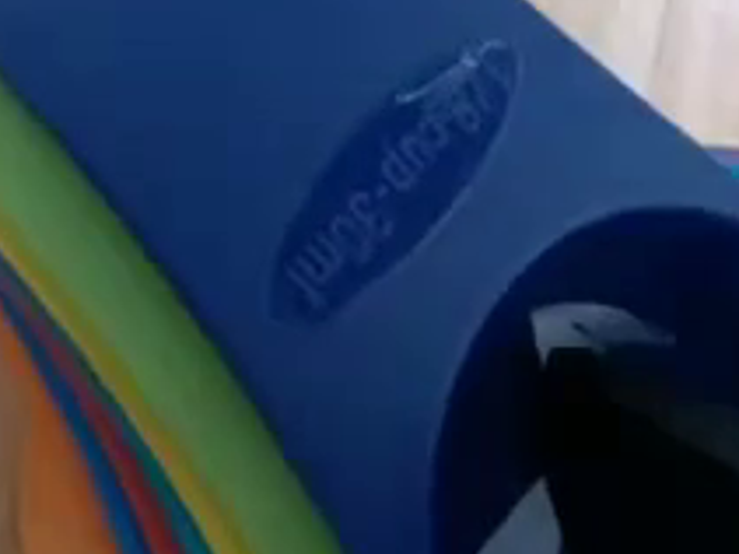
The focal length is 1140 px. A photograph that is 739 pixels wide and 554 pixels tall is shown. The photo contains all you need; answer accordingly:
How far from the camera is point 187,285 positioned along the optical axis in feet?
0.259

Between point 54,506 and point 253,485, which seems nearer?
point 253,485

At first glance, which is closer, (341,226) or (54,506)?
(341,226)

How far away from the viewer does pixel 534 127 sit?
0.292ft

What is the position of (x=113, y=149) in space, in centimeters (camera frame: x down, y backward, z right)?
(-0.9, -7.7, -1.8)

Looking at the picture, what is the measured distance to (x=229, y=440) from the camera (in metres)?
0.081

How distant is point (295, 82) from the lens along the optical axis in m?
0.082

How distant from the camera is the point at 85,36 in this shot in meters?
0.077

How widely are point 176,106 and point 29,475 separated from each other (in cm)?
7.9

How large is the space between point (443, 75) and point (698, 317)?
35mm

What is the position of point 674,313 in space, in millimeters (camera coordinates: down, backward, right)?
(3, -106, 25)

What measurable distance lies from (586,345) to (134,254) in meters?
0.046

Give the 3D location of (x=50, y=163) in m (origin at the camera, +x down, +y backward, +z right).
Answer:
(-0.008, -0.076, -0.022)

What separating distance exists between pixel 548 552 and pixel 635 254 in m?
0.029

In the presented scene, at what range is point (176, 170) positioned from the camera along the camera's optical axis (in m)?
0.079

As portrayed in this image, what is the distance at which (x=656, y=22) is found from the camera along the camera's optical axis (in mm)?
200

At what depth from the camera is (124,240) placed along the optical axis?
3.08 inches

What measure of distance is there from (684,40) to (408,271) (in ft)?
0.439

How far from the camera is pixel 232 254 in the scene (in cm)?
8.0

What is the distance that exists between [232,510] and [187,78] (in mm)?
30
